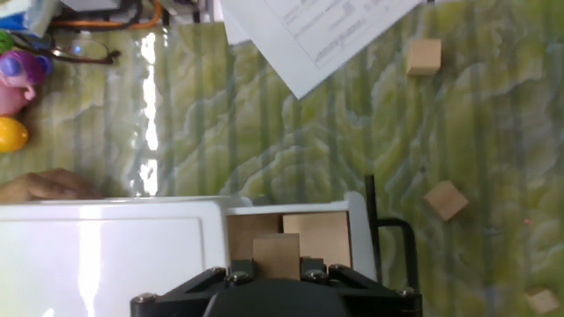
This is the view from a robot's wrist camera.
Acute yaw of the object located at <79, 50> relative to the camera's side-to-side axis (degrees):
5
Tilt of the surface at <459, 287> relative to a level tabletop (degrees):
0
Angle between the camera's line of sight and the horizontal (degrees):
83
